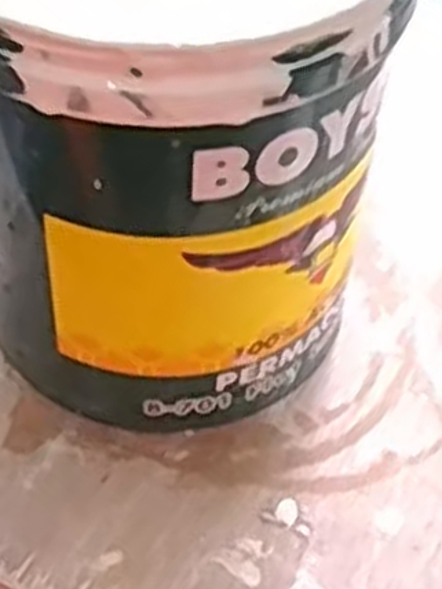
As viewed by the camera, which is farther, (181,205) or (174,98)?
(181,205)

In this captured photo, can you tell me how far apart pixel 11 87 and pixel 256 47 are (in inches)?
2.90

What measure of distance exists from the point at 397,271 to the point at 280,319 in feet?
0.373

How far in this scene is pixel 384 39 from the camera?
312mm

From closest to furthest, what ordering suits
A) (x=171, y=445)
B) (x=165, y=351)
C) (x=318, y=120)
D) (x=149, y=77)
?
(x=149, y=77)
(x=318, y=120)
(x=165, y=351)
(x=171, y=445)

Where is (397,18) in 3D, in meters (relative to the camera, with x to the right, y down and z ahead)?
(0.055, -0.086, 0.320)

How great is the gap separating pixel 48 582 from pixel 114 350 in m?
0.088

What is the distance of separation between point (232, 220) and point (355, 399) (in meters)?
0.139

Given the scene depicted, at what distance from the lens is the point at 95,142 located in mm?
311

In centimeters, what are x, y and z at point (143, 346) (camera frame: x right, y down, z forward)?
(-2.9, 1.9, 39.0)

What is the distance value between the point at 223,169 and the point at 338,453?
0.160 metres

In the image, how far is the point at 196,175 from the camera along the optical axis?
320mm

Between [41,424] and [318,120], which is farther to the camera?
[41,424]

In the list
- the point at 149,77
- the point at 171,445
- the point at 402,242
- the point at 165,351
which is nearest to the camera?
the point at 149,77

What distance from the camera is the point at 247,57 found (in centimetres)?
28.5

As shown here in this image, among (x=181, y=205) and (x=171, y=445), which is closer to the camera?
(x=181, y=205)

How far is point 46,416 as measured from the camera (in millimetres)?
437

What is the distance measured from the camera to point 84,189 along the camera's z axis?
0.327 meters

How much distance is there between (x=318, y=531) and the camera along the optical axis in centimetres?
41.3

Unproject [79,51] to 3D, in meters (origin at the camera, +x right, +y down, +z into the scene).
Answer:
(-0.040, -0.068, 0.286)

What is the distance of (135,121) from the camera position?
0.972 ft

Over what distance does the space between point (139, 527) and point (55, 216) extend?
0.134 metres

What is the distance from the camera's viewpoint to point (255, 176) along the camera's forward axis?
1.071ft
